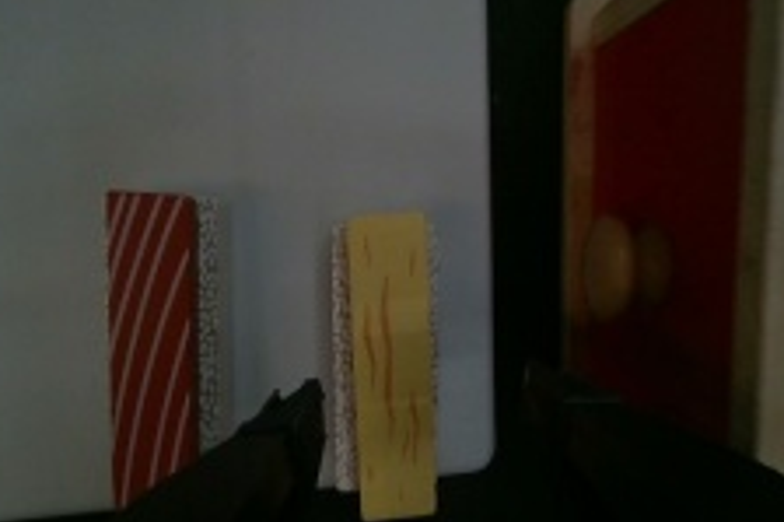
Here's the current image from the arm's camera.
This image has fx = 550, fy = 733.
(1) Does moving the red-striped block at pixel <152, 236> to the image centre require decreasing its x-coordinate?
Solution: no
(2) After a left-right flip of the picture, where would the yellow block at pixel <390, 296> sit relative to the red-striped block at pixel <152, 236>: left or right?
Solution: left
